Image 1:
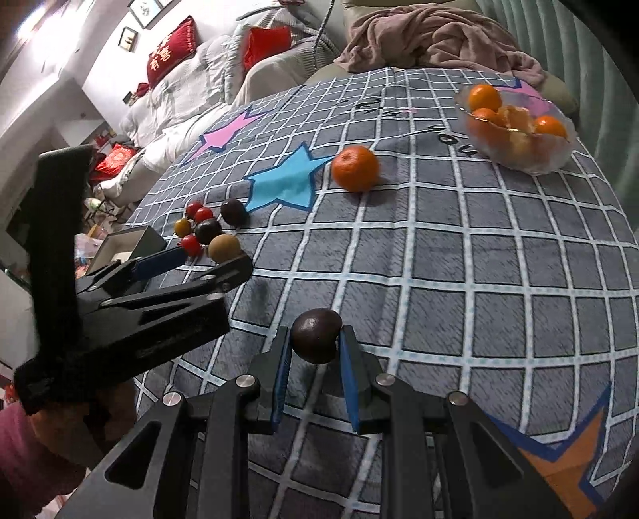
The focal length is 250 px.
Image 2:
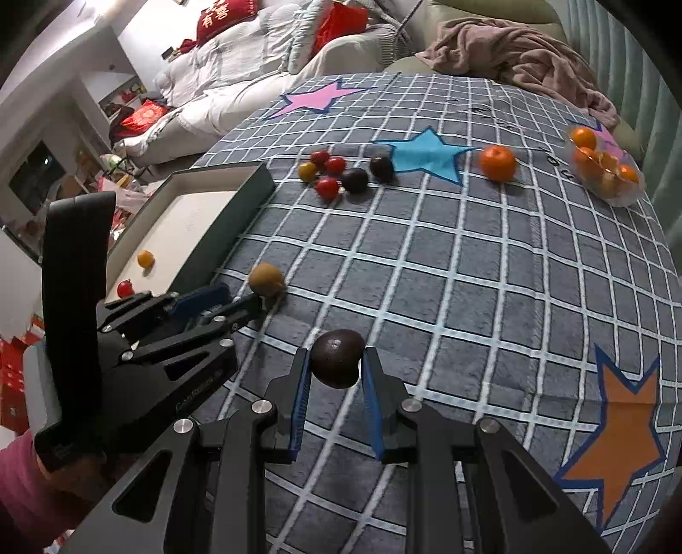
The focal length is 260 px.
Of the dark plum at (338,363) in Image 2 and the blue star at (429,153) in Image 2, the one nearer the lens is the dark plum.
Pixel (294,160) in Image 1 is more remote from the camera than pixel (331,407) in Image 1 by 14.1 cm.
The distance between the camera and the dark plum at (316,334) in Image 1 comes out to 11.3 cm.
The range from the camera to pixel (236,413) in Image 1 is 6.0 cm.
